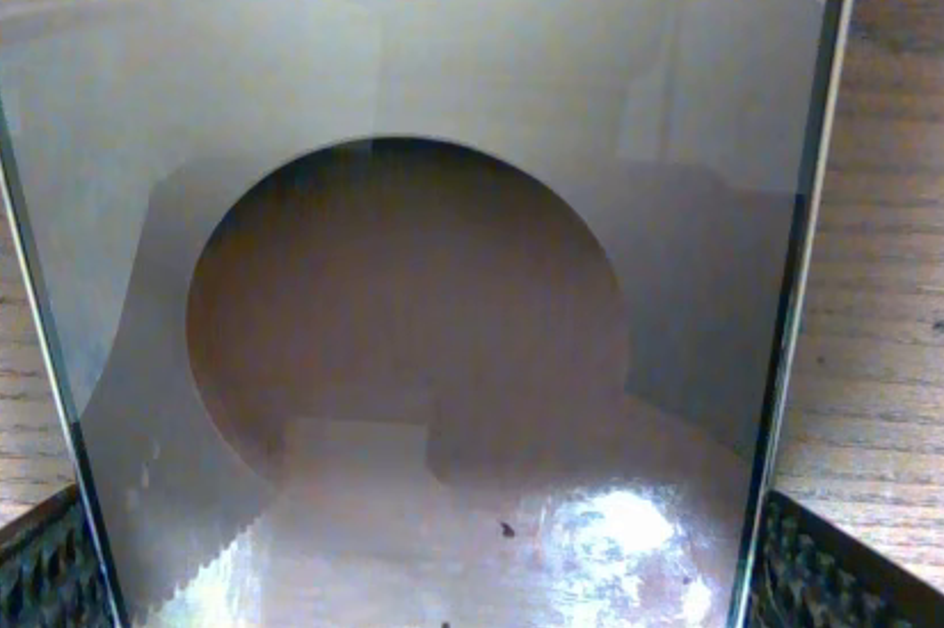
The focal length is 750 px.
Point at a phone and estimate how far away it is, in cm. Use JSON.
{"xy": [408, 94], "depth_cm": 6.7}
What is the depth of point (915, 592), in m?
0.07
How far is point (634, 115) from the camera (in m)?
0.07
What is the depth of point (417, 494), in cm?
8.3
